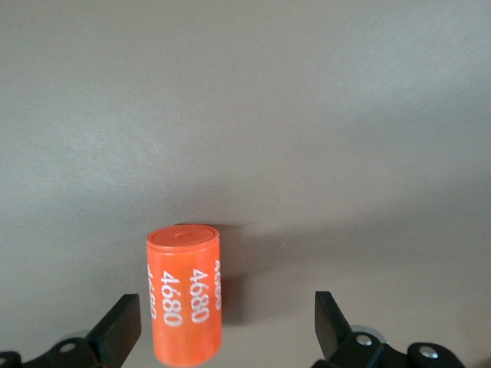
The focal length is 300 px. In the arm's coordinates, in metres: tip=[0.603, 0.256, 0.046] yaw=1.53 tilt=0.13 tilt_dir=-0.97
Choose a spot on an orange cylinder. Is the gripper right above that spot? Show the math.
Orange cylinder: pixel (182, 252)
Spot straight below the gripper: (241, 260)
Gap right in the image ~ -0.031 m
Gap up in the image ~ 0.022 m
Image right, in the arm's axes = (cos(yaw), sin(yaw)) = (cos(1.53), sin(1.53)) = (0.041, 0.999)
Image up, in the arm's axes = (-sin(yaw), cos(yaw)) = (-0.999, 0.041)
Move = gap right * image right + gap up * image up = -0.031 * (0.041, 0.999) + 0.022 * (-0.999, 0.041) = (-0.023, -0.030) m
New position = tip + move = (0.603, 0.256) + (-0.023, -0.030) = (0.580, 0.226) m
Length of the move = sqrt((-0.023)**2 + (-0.030)**2) = 0.038 m
Lined up (within 0.02 m)? 0.038 >= 0.02, so no
